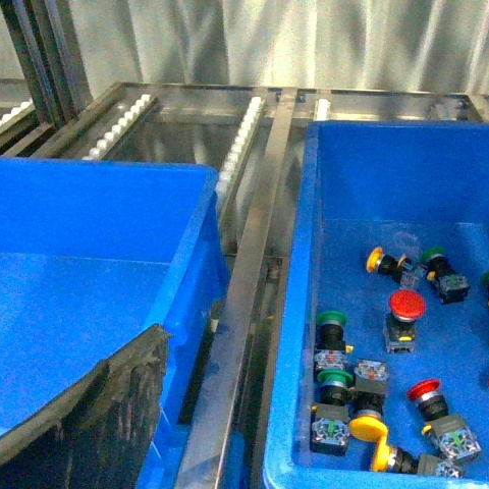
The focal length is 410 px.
So how far away from us is the red button in this picture (centimeters)? Looking through the camera, the red button is about 48.2 centimetres away.
Lateral offset direction of the red button relative to the TCP: left or right? The side of the gripper that the red button is on is the right.
From the wrist camera view, how far is the bin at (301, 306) from the fingertips (centimeters)? Measured from the fingertips, the bin is 23.9 centimetres away.
